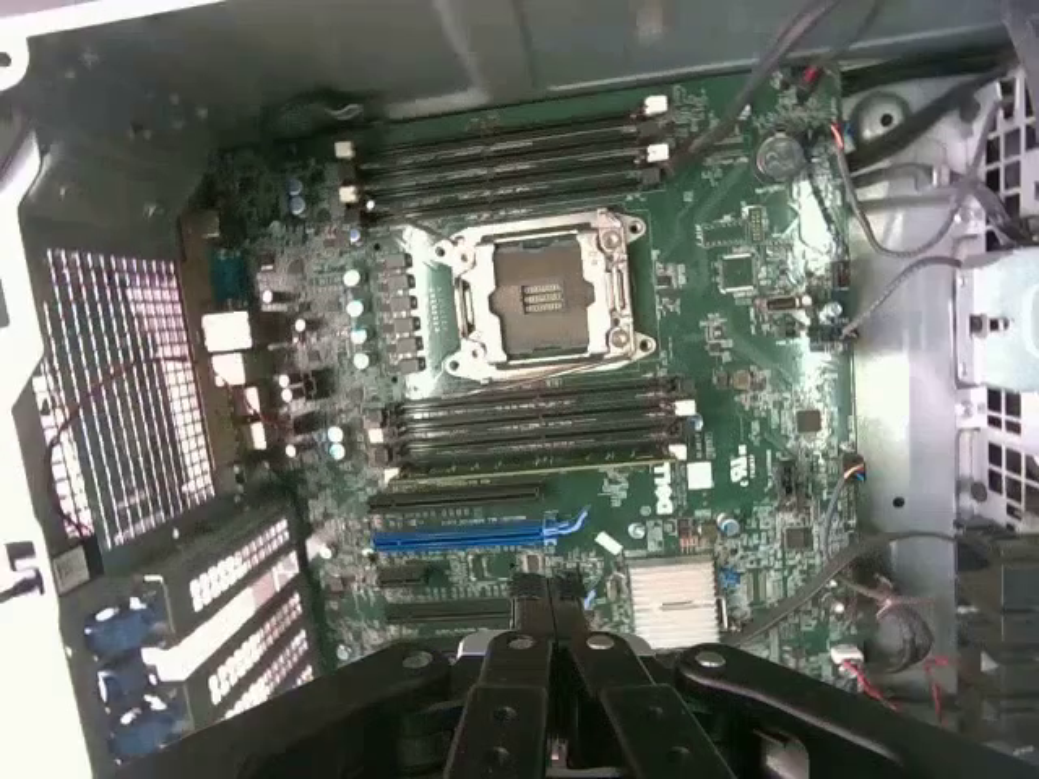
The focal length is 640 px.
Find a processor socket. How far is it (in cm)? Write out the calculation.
Location: (543, 284)
Edge pixels: (456, 306), (628, 286)
Apparent size = sqrt((628 - 456)^2 + (306 - 286)^2) = 173 px
True size: about 8.4 cm
Depth = focal length * true size / apparent size = 640 * 8.4 / 173 = 31.1 cm
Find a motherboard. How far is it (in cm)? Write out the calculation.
Location: (557, 356)
Edge pixels: (243, 410), (844, 347)
Apparent size = sqrt((844 - 243)^2 + (410 - 347)^2) = 604 px
True size: about 29.6 cm
Depth = focal length * true size / apparent size = 640 * 29.6 / 604 = 31.4 cm
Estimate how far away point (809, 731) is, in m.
0.086
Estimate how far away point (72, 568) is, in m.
0.205
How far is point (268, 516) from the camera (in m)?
0.316
